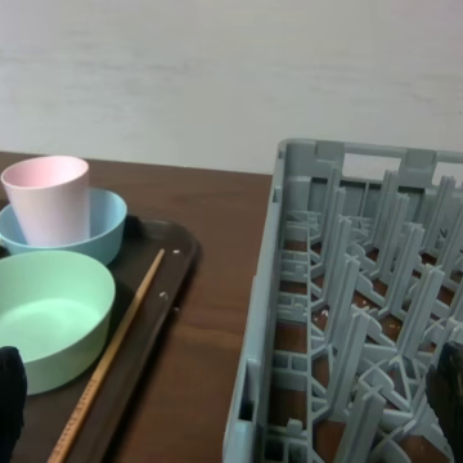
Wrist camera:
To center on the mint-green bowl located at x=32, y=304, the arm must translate left.
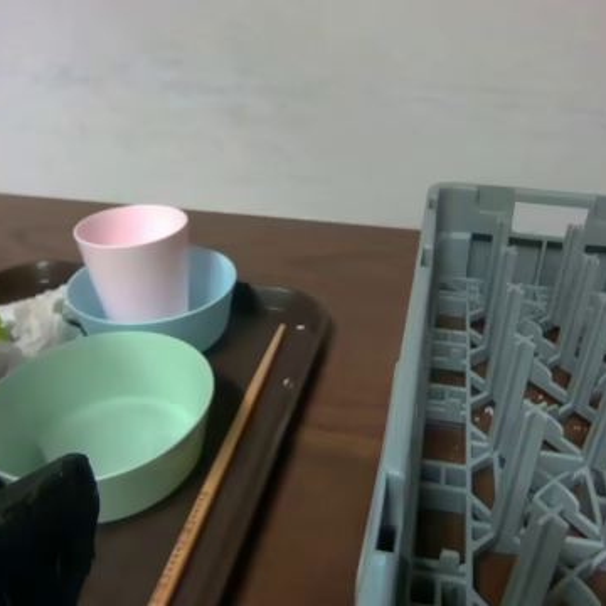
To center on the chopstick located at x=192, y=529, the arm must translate left.
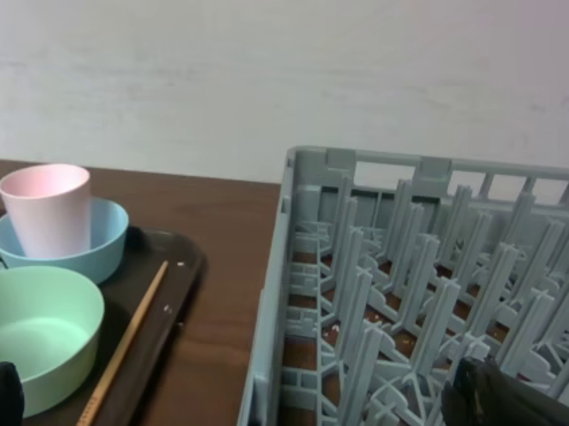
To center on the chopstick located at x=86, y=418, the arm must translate left.
